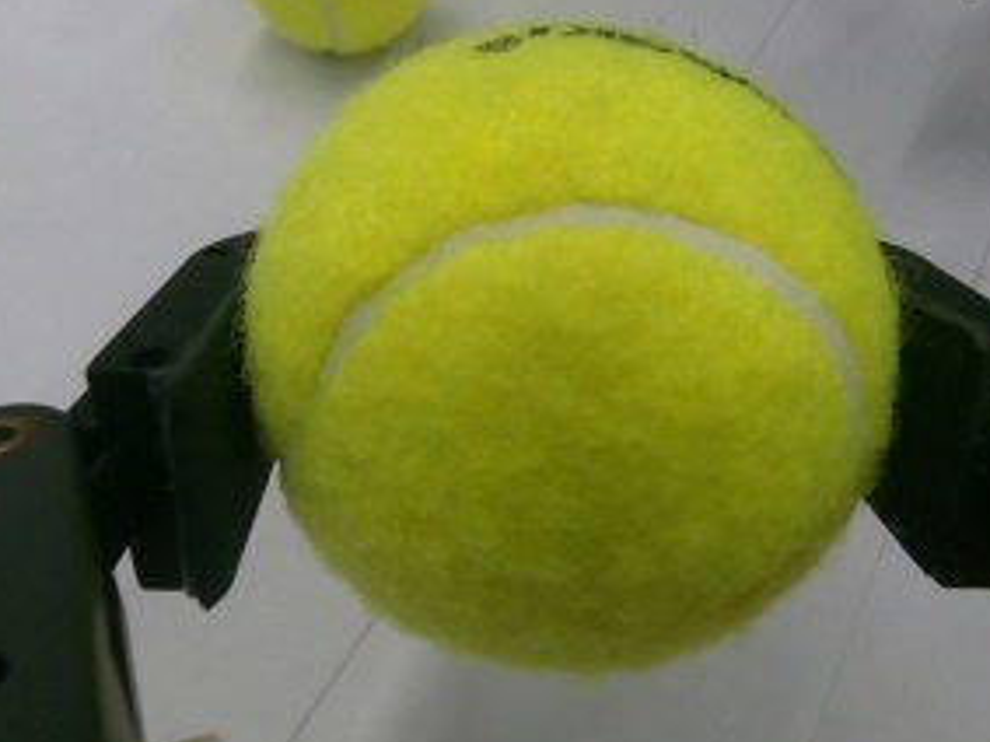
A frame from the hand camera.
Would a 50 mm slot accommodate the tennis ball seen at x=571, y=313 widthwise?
no
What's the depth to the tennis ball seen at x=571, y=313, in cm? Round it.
about 7 cm
